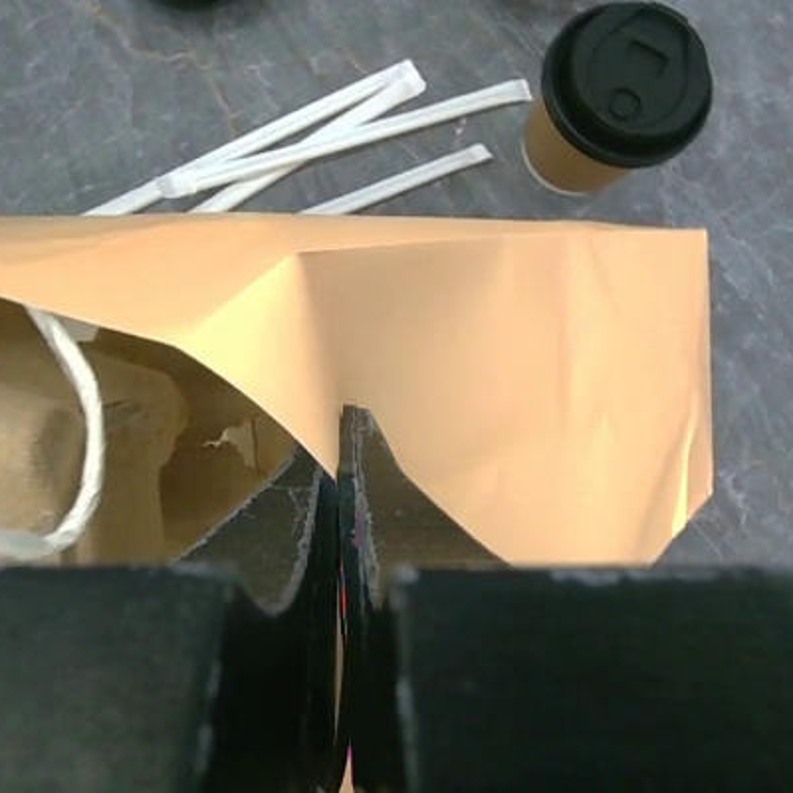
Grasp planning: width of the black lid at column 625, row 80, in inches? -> 3.3in.
